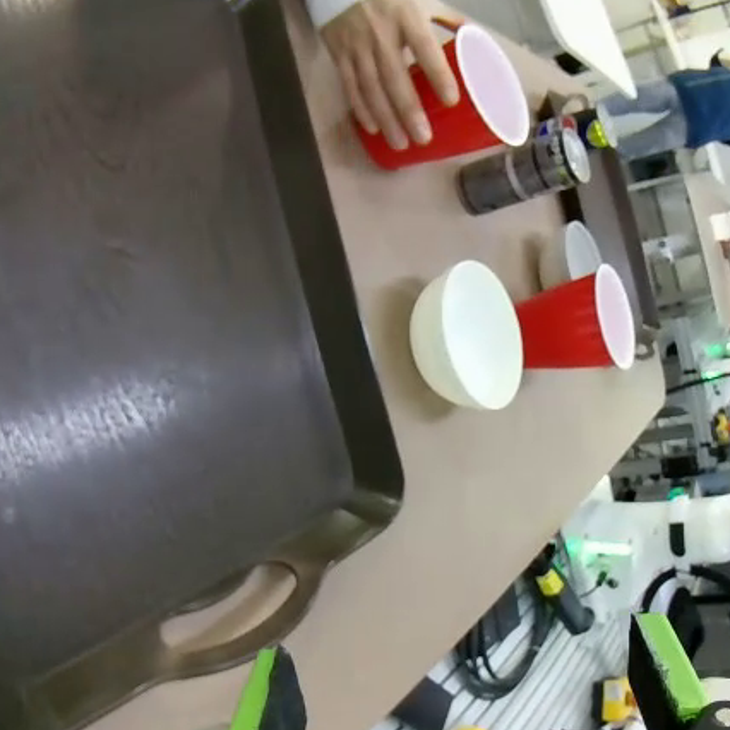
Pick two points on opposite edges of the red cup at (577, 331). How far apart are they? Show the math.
Real span ≈ 7.5 cm
Opposite edges: (570, 283), (583, 368)
Span in the image = √((583 − 570)² + (368 − 283)²) = 86 px
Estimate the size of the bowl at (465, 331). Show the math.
Real span ≈ 10.4 cm
Opposite edges: (460, 263), (471, 406)
Span in the image = √((471 − 460)² + (406 − 263)²) = 143 px
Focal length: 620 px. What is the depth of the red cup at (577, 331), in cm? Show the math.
Depth = focal length × real span / span in the image = 620 × 7.5 / 86 = 54.1 cm
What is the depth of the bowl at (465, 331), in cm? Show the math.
Depth = focal length × real span / span in the image = 620 × 10.4 / 143 = 45.1 cm
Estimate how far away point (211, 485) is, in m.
0.313
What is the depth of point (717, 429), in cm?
213.3
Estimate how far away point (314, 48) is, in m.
0.407
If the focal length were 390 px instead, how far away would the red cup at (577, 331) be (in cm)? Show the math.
Depth = focal length × real span / span in the image = 390 × 7.5 / 86 = 34.0 cm
